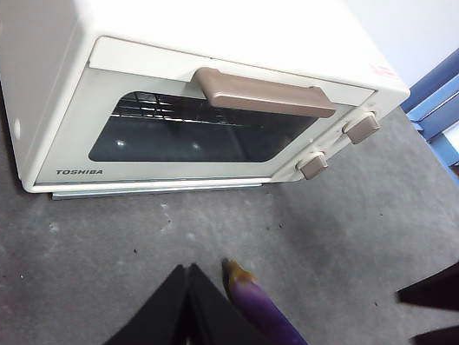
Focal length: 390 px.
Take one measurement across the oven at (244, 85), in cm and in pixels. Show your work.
Physical size ≈ 40.5 cm
Opposite edges: (0, 85), (403, 85)
Size in the image = 403 − 0 = 403 px
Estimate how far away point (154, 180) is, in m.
0.403
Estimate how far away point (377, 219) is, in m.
0.656
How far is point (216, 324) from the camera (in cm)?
8.3
